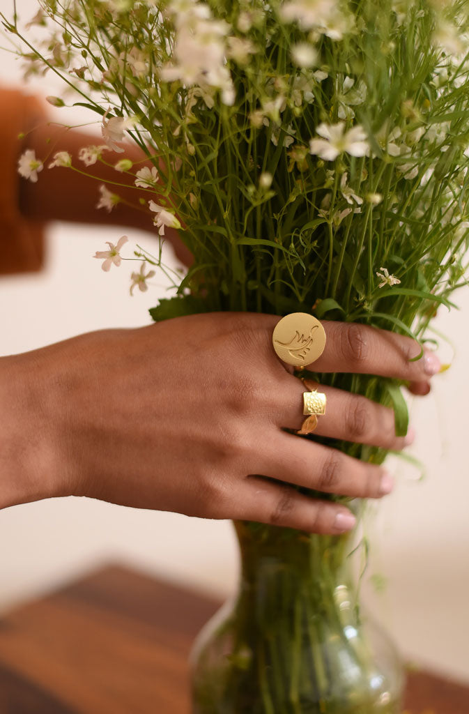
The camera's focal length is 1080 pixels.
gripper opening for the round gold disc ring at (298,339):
2.2 cm
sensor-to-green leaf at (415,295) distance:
44.2 cm
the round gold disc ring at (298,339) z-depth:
45.0 cm
